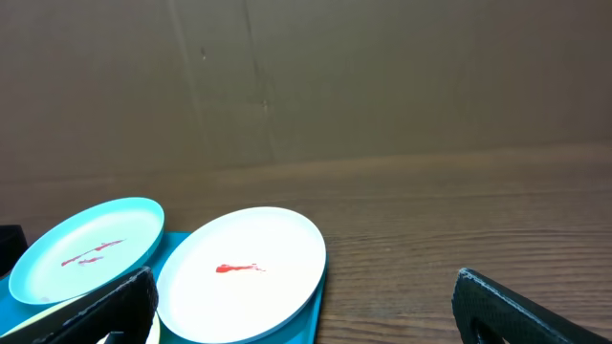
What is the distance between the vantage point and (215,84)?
2.001ft

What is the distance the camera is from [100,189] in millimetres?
662

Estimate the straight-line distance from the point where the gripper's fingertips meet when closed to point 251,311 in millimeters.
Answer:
229

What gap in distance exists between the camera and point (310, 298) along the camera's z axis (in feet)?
0.940

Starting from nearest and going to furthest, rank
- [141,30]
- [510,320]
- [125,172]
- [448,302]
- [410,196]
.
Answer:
[510,320] → [448,302] → [410,196] → [141,30] → [125,172]

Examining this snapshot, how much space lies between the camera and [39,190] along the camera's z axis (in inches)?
28.02

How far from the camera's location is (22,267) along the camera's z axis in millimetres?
395

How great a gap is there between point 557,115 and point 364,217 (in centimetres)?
40.3

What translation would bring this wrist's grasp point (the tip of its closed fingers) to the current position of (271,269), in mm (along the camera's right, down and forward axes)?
(-35, 73, 243)

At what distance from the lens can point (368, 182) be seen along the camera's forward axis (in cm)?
51.8

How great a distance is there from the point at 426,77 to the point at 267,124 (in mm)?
307

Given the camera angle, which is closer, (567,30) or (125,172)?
(567,30)

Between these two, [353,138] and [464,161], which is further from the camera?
[353,138]

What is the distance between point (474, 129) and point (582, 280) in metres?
0.331

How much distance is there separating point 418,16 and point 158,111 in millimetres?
531

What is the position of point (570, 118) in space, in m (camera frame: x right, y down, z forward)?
(0.460, -0.089, 0.529)

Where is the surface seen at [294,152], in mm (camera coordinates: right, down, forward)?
(-19, -38, 640)

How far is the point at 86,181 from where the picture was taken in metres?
0.724

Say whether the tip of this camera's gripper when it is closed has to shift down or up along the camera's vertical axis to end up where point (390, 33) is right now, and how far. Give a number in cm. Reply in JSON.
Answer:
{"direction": "up", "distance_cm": 26.6}

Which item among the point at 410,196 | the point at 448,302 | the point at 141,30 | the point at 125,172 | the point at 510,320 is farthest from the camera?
the point at 125,172

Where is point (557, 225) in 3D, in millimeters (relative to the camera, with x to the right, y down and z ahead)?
(295, 64, 357)

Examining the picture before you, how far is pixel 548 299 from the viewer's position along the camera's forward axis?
27.5 cm

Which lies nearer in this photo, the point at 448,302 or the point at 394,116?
the point at 448,302

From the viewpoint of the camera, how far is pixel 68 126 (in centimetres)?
69.7

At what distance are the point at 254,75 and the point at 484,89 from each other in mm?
411

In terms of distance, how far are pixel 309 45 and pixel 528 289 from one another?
1.546 feet

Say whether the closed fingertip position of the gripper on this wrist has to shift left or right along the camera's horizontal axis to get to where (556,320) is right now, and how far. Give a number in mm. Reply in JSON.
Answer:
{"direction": "right", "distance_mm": 51}
